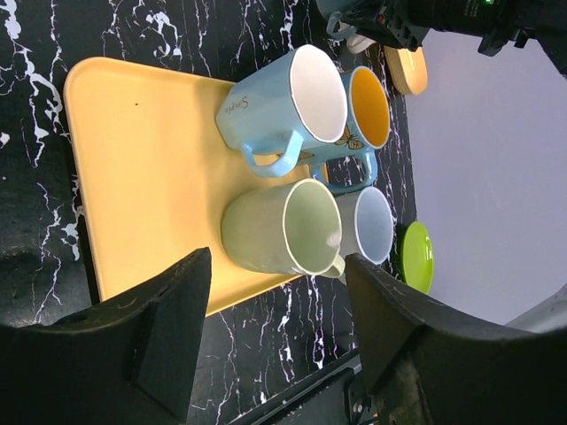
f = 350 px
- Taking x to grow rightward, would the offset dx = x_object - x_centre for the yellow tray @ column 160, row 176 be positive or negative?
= negative
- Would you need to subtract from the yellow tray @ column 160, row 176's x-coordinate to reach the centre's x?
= no
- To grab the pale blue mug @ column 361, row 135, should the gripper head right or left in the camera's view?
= right
